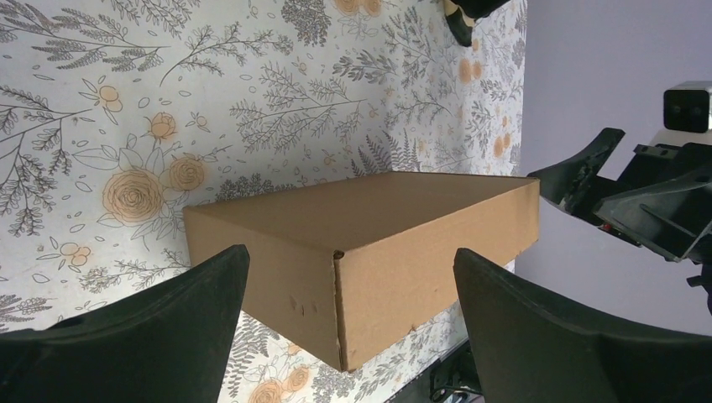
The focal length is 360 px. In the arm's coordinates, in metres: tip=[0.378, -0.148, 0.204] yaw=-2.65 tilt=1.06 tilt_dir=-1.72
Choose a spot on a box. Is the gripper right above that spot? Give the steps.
Box: at (352, 241)
Going straight down, the gripper lands at: (296, 238)
Error right in the picture ≈ 0.018 m
Error up in the picture ≈ -0.002 m
Picture right, in the arm's axes = (cos(yaw), sin(yaw)) = (cos(-2.65), sin(-2.65)) = (-0.882, -0.472)
Picture up, in the arm's axes = (-sin(yaw), cos(yaw)) = (0.472, -0.882)
Move = error right · picture right + error up · picture up = 0.018 · (-0.882, -0.472) + (-0.002) · (0.472, -0.882) = (-0.017, -0.007) m
New position = tip + move = (0.378, -0.148) + (-0.017, -0.007) = (0.361, -0.155) m
Distance to move = √((-0.017)² + (-0.007)²) = 0.018 m
Lined up (within 0.02 m)? 0.018 < 0.02, so yes
